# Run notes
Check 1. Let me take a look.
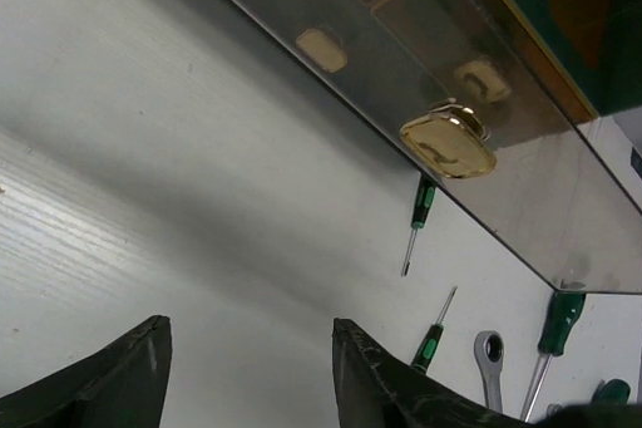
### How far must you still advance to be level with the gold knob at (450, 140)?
About 7.8 centimetres.

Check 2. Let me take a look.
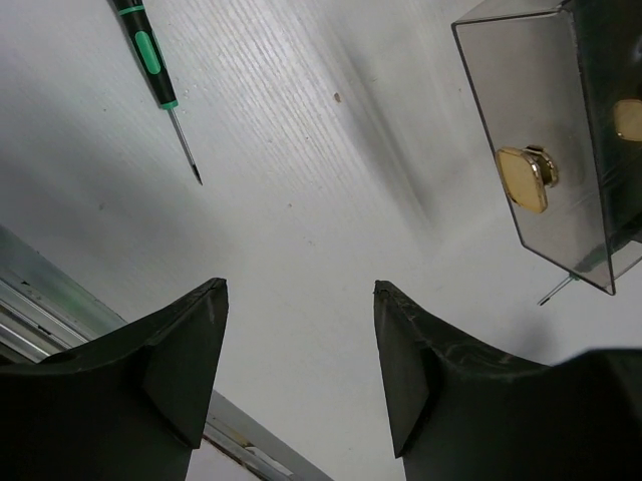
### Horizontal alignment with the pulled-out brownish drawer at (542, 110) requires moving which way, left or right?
Right for the pulled-out brownish drawer at (542, 110).

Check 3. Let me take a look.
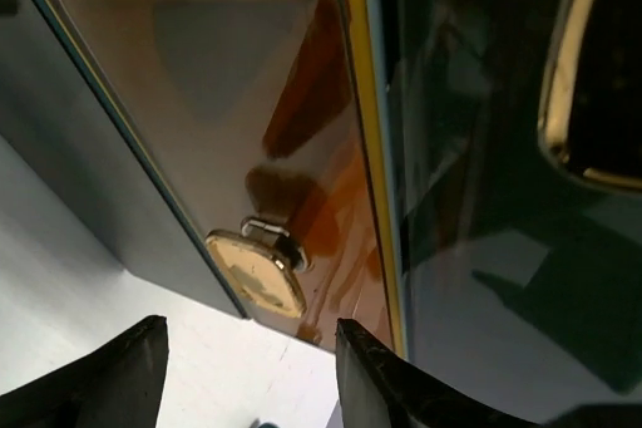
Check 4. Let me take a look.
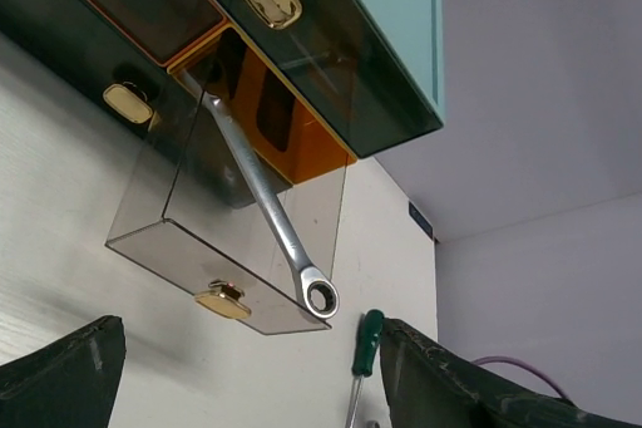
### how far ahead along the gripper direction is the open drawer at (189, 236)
Estimated 10.7 centimetres.

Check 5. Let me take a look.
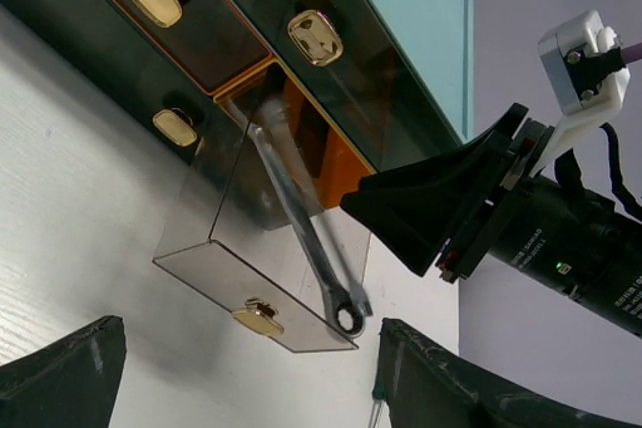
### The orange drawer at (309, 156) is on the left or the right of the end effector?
Right, no doubt.

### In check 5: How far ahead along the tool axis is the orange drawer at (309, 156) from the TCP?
30.1 centimetres more.

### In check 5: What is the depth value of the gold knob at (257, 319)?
It's about 34.5 centimetres away.

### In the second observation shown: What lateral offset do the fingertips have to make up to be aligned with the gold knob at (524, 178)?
About 11.0 centimetres to the right, I think.

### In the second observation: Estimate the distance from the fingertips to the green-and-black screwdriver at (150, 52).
The gap is 15.3 centimetres.

